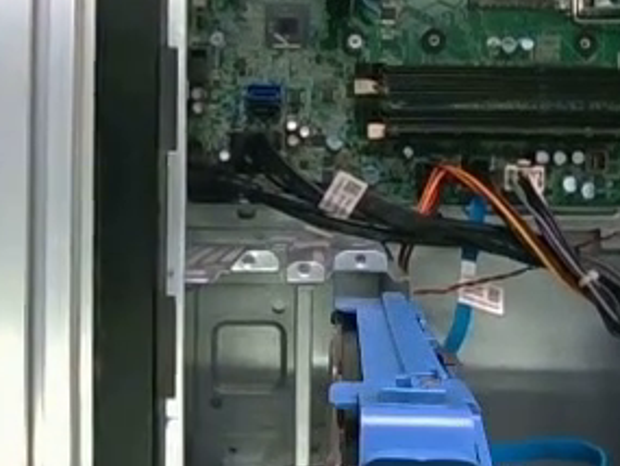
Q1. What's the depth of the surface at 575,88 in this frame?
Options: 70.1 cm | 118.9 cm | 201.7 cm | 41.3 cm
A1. 41.3 cm

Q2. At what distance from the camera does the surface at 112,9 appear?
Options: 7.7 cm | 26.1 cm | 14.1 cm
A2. 26.1 cm

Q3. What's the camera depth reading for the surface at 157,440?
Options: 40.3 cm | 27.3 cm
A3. 27.3 cm

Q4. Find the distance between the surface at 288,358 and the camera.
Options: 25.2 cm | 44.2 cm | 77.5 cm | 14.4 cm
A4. 44.2 cm

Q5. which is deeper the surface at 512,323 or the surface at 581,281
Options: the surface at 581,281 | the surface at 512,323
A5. the surface at 512,323

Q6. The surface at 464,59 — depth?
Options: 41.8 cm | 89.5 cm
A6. 41.8 cm

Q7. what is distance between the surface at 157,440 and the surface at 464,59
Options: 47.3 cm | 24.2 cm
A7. 24.2 cm

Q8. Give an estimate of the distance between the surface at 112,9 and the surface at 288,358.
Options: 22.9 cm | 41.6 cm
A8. 22.9 cm

